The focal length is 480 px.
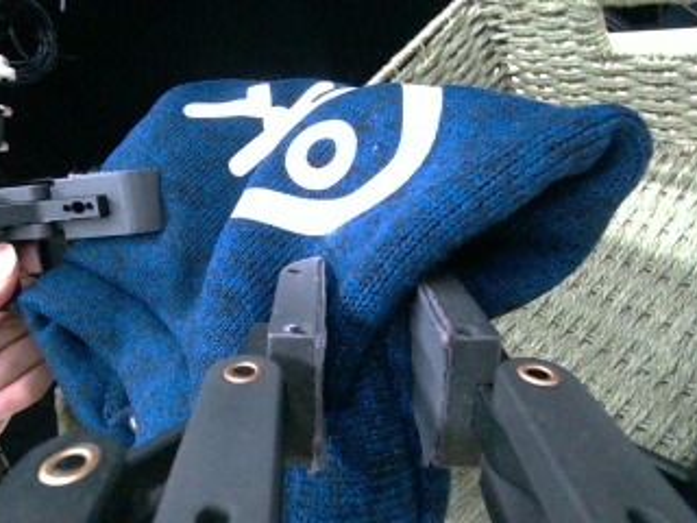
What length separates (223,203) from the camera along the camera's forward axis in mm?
179

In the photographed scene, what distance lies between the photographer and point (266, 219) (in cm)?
11.1

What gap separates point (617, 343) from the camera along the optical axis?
248mm

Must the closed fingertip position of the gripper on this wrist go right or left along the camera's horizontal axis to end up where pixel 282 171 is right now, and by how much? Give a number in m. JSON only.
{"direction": "left", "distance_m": 0.018}

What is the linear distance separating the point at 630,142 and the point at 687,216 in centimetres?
22.5

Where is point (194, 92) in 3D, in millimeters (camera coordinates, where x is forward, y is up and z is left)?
(198, 72, 66)

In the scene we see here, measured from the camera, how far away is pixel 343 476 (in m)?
0.085

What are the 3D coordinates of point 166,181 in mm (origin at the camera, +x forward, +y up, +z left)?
(179, 31, 71)

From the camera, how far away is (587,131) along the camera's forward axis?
0.282 ft

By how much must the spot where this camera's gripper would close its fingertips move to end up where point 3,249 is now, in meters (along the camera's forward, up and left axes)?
(0.056, 0.011, 0.131)

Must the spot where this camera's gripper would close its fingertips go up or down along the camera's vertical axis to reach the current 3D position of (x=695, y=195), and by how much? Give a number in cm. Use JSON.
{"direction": "up", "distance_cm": 4.4}

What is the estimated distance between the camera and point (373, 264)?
8.5cm

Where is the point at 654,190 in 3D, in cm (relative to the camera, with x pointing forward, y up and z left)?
(29.4, 4.2, -18.2)

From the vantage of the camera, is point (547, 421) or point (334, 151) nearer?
point (547, 421)

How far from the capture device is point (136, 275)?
0.176m

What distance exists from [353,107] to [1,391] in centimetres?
20.0

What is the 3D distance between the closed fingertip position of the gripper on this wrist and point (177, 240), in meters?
0.091

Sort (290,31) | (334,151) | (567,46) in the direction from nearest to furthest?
(334,151) < (567,46) < (290,31)

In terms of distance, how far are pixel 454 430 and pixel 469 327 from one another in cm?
1.7

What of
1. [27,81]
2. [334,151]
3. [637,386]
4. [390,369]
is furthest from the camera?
[27,81]

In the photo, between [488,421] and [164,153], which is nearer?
[488,421]

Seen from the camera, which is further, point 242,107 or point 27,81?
point 27,81

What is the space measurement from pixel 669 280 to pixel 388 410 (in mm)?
231

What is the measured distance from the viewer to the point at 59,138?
815 millimetres

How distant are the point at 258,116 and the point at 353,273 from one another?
0.121 metres

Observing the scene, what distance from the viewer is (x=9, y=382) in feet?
0.651
